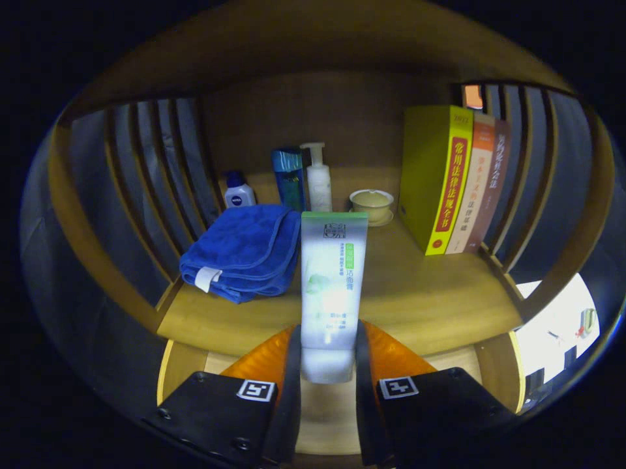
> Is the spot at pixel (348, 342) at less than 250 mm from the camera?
yes
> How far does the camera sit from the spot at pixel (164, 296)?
269 mm
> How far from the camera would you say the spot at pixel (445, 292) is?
248 mm
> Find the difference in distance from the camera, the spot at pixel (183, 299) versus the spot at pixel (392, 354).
195 mm
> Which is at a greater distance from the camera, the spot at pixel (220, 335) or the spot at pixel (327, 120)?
the spot at pixel (327, 120)
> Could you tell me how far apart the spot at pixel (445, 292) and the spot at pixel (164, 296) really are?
429 mm
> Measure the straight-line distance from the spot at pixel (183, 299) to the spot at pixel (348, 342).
290 mm
